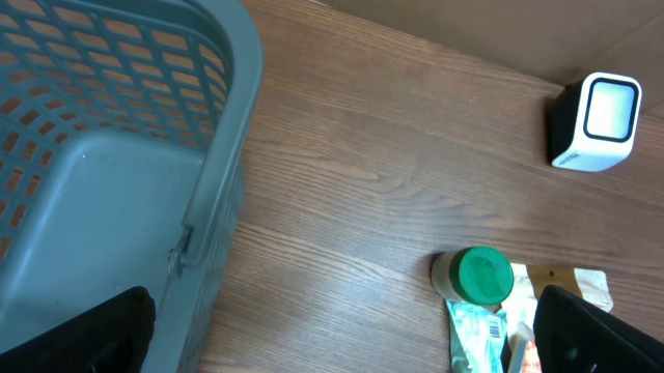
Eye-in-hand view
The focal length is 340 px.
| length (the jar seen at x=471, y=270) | 9.8 centimetres. |
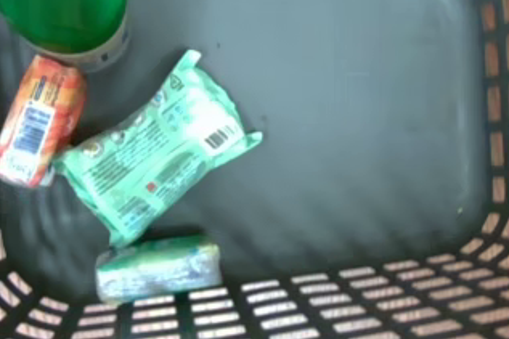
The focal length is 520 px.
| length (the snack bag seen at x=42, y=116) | 7.2 centimetres. |
